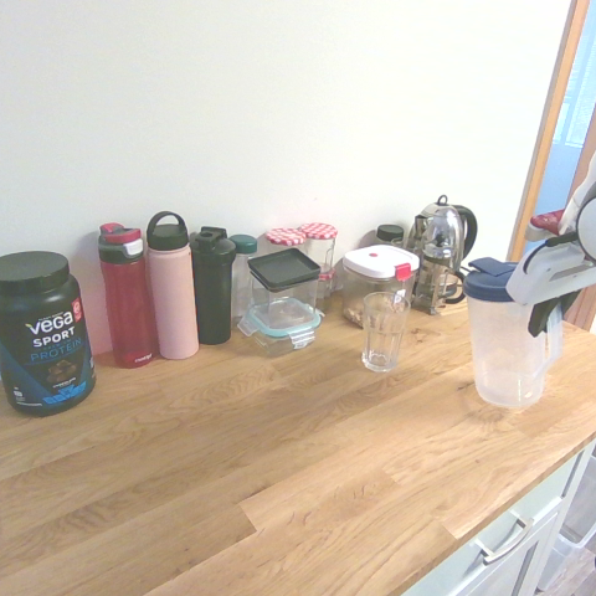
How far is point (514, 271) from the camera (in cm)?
59.7
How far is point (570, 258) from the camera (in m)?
0.57
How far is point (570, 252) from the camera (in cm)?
57.5
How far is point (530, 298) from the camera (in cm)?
59.8
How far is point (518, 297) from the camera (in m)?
0.60
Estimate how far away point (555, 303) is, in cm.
65.0
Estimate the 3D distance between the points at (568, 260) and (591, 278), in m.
0.08
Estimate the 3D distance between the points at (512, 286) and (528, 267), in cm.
3.6
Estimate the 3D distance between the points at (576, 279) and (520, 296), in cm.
8.5
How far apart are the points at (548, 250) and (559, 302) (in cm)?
11.8
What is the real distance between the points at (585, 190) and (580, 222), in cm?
3.6
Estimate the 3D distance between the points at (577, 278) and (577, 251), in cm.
5.4
